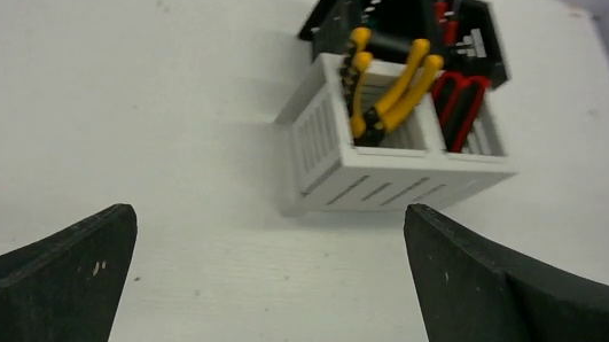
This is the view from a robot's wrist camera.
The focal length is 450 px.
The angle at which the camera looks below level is 56°.
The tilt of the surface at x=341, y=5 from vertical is 6°.
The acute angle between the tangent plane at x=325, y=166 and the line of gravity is 2°.
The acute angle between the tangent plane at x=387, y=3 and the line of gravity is 4°.
